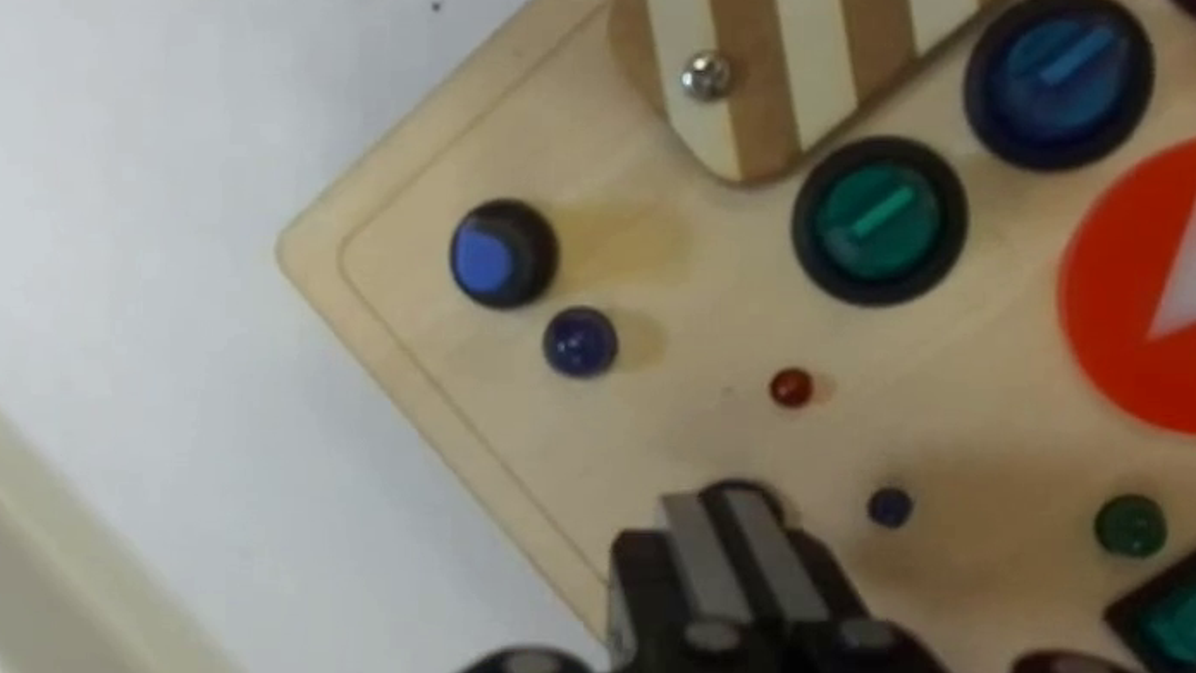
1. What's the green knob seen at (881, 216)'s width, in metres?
0.016 metres.
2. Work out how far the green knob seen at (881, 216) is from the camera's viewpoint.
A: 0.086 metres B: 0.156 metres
B
